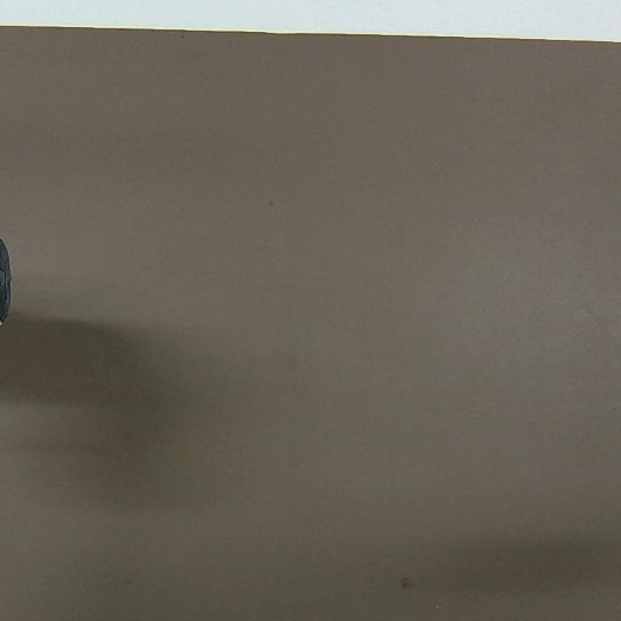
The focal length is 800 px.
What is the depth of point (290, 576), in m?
0.836
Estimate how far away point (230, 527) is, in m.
0.839
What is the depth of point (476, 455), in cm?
84.7
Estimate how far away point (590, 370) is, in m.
0.852
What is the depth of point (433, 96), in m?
0.883
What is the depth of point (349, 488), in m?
0.848
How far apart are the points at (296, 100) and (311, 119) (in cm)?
2.7
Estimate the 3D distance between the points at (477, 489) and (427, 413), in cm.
9.6
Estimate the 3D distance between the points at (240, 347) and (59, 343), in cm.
19.4
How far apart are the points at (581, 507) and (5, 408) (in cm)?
61.6
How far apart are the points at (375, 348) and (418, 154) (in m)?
0.220
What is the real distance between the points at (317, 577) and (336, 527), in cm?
5.6
